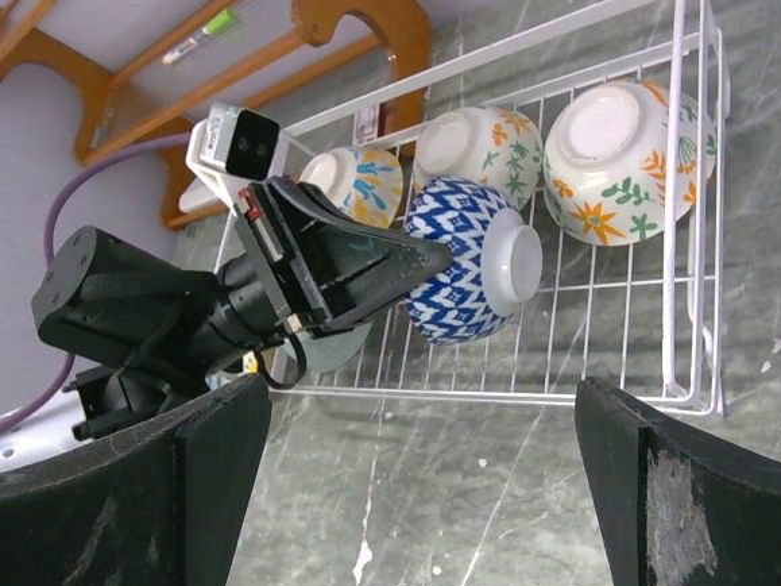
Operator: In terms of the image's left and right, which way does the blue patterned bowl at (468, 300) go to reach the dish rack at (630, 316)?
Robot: Right
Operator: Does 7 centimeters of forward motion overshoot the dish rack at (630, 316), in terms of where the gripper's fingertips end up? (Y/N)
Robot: N
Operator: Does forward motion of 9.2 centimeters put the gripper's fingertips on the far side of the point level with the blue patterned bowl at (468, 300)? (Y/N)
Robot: N
